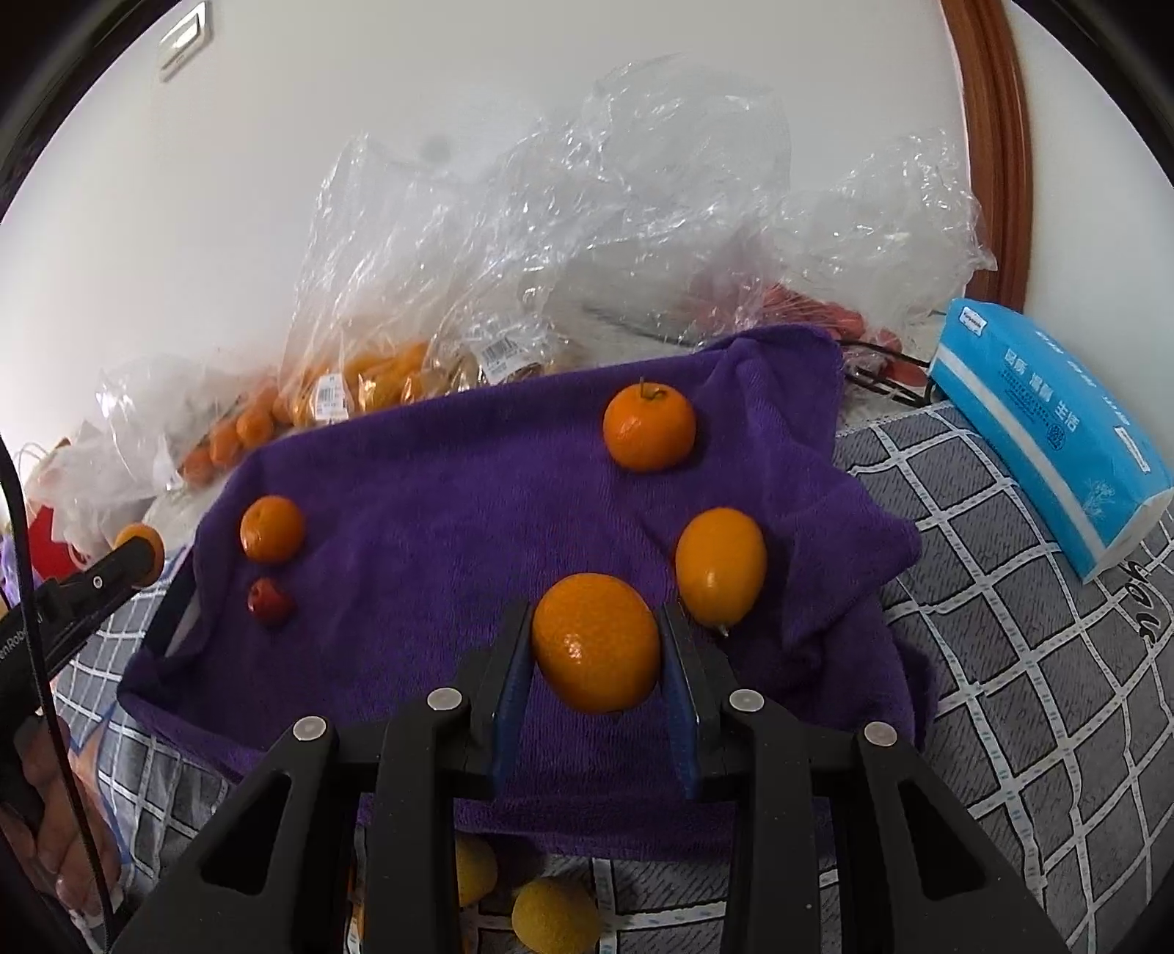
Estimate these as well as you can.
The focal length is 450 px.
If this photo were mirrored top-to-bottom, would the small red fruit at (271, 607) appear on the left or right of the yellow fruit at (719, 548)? Left.
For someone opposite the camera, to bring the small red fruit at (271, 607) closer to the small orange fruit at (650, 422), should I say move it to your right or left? Left.
